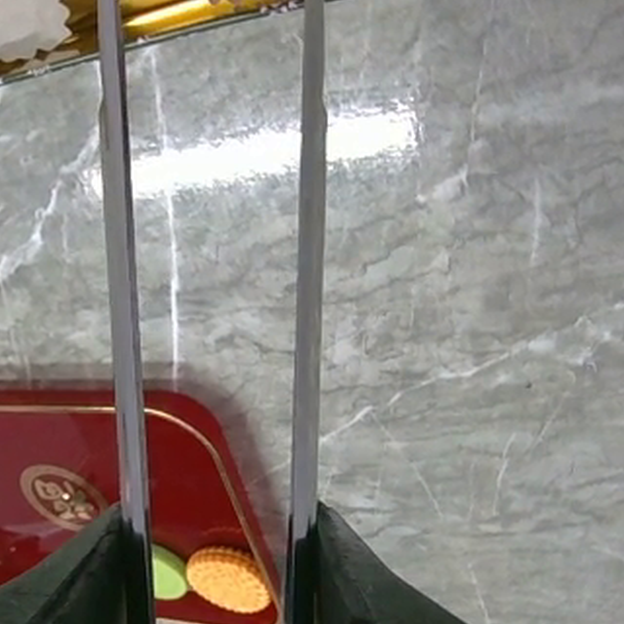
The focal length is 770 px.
> Which of the orange cookie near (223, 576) or the gold emblem does not have the other one to its right, from the camera's view?
The orange cookie.
> Placing a thin print of this photo face down on a lightbox and looking down through the paper, which side would the gold emblem appear on: left or right?
Right.
